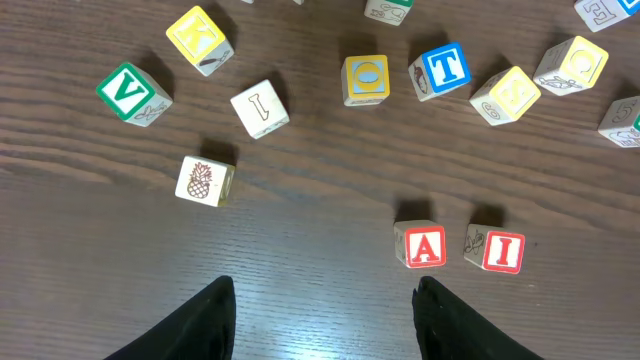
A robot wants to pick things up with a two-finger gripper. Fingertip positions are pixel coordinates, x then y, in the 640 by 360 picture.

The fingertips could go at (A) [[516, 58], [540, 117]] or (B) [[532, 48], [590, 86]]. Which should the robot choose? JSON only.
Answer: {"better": "B", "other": "slips"}

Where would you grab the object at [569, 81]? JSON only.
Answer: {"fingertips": [[545, 42], [572, 99]]}

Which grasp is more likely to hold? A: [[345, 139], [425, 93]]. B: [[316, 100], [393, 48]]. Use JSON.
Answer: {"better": "B", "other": "slips"}

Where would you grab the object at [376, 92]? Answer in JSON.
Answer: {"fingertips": [[328, 86], [395, 83]]}

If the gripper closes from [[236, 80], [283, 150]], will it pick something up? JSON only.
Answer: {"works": true}

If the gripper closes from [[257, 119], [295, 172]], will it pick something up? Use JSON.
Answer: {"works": false, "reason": "finger_hits_object"}

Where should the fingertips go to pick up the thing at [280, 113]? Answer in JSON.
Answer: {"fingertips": [[233, 130], [293, 96]]}

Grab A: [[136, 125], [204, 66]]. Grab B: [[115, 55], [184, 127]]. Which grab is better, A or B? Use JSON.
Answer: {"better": "B", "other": "blocked"}

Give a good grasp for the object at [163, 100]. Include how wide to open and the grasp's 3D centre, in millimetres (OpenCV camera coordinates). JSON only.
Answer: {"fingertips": [[116, 122], [169, 73]], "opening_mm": 54, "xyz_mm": [-134, -61, 242]}

